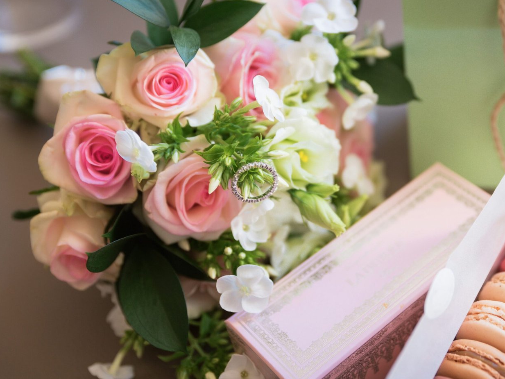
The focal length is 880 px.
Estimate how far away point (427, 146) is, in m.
0.49
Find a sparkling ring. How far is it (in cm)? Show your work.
Position in the image: (247, 169)
Edge pixels: (232, 190), (277, 173)
Span in pixels = sqrt((277 - 232)**2 + (190 - 173)**2) = 48 px
Actual span ~ 2.2 cm
Distance = focal length * actual span / span in pixels = 880 * 2.2 / 48 = 40.3 cm
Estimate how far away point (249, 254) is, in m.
0.43
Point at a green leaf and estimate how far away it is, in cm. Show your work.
Position in the image: (153, 298)
Edge pixels: (133, 247), (173, 350)
Span in pixels = sqrt((173 - 133)**2 + (350 - 247)**2) = 110 px
Actual span ~ 5.2 cm
Distance = focal length * actual span / span in pixels = 880 * 5.2 / 110 = 41.6 cm
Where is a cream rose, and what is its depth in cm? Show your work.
Position in the image: (159, 85)
Edge pixels: (96, 71), (219, 96)
Span in pixels = sqrt((219 - 96)**2 + (96 - 71)**2) = 126 px
Actual span ~ 6.0 cm
Distance = focal length * actual span / span in pixels = 880 * 6.0 / 126 = 41.9 cm
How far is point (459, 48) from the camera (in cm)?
45.6
